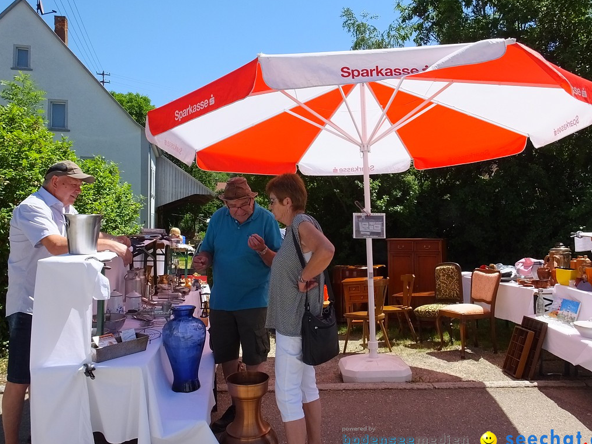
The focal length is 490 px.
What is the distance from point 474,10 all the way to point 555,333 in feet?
29.0

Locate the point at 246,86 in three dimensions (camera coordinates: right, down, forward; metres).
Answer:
(-0.31, -0.87, 3.11)

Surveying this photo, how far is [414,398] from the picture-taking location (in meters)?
4.11

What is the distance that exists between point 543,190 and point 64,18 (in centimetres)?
2300

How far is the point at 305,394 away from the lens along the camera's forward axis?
9.27ft

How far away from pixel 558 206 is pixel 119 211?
8.71m

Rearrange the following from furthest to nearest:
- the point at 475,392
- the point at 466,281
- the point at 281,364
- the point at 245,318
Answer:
1. the point at 466,281
2. the point at 475,392
3. the point at 245,318
4. the point at 281,364

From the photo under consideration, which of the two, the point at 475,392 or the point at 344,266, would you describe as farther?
the point at 344,266

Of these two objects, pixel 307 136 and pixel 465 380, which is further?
pixel 307 136

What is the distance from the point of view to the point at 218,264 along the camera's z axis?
3497 millimetres

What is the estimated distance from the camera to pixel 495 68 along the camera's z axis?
139 inches

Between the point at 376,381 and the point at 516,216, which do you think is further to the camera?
the point at 516,216

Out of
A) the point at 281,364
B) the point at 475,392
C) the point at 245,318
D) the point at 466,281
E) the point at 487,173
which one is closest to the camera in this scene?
the point at 281,364

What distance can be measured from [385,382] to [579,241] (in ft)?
8.61

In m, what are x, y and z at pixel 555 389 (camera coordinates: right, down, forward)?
(2.30, 1.48, 4.31)

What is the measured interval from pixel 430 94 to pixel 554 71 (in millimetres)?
1660

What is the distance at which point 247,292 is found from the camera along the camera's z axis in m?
3.45

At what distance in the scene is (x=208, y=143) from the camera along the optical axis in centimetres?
518

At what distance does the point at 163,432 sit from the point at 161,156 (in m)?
22.8

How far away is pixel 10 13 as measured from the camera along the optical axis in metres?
18.2

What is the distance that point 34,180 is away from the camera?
5183 millimetres

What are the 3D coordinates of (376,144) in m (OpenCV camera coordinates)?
(0.97, -0.94, 5.86)

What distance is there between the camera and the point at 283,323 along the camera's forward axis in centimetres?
273
